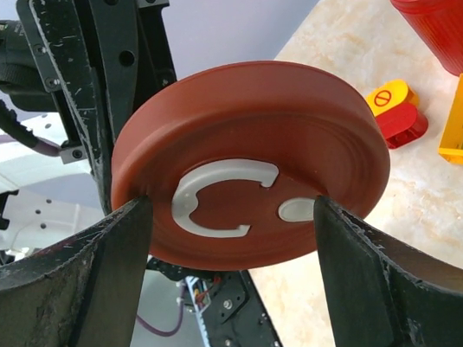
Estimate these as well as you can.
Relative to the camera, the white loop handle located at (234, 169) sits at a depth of 13 cm.
